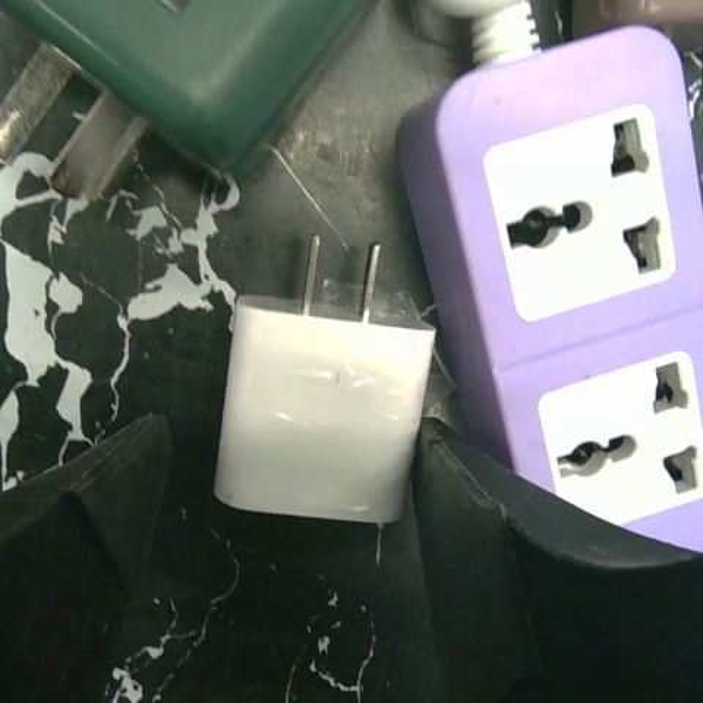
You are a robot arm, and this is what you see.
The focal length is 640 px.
Cutting away the image from the top down, is the plug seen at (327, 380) gone before the green adapter? No.
Would pulling the green adapter toward the plug mean dragging it to the left in the image? No.
If the arm slides the plug to the left in the image, does that move it toward or away from the green adapter? Toward.
Moving at the same steady speed straight from the camera, which could the gripper reach first, the plug or the green adapter? The green adapter.
